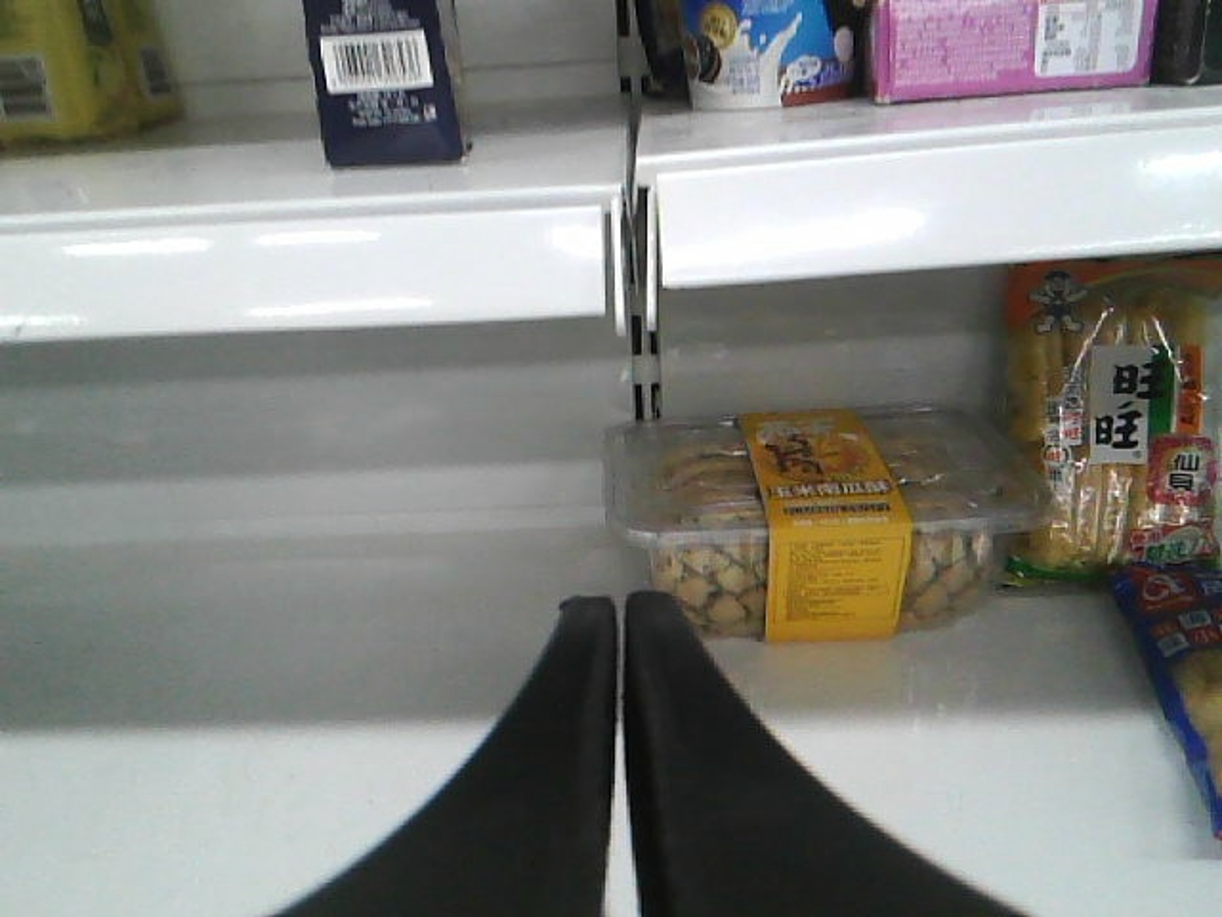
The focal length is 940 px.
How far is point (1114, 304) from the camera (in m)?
0.546
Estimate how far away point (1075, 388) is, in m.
0.550
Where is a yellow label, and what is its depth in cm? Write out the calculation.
Pixel: (837, 514)
Opposite edges: (770, 531), (907, 514)
Size in the image = √((907 − 770)² + (531 − 514)²) = 138 px
True size ≈ 7.0 cm
Depth = focal length × true size / size in the image = 940 × 7.0 / 138 = 47.7 cm
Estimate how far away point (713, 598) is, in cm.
52.7
